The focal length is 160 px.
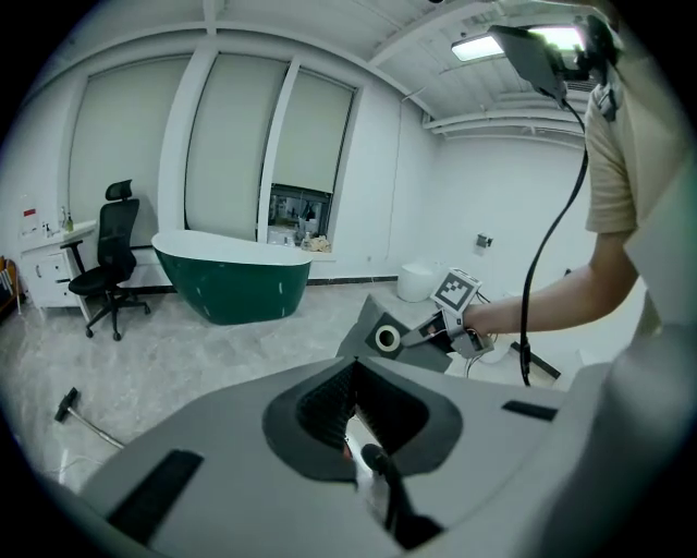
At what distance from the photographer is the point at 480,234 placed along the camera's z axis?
172.9 centimetres

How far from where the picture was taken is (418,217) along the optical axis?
2.461 m

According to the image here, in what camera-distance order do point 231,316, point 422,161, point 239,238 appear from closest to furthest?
point 231,316 → point 239,238 → point 422,161

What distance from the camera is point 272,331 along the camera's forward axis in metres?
1.192

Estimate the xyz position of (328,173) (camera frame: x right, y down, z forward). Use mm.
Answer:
(-267, -1245, 1770)

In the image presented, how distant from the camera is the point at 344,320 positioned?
4.991ft

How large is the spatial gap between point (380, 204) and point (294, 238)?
1207 mm

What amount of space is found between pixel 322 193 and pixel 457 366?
228.5cm

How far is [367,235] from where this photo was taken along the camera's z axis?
219.0 centimetres

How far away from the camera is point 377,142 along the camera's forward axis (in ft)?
5.539

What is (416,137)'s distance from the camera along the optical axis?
187.7cm

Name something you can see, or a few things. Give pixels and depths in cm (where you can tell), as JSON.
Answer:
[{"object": "black office chair", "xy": [110, 256]}, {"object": "green bathtub", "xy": [233, 279], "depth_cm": 95.0}]

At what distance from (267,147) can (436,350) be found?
1961mm

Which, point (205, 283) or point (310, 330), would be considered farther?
point (310, 330)

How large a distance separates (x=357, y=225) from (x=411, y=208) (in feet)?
3.144

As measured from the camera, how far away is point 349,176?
1.737 metres

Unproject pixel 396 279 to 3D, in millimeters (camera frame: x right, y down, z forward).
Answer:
(800, 31, 2788)

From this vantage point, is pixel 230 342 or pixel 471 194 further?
pixel 471 194
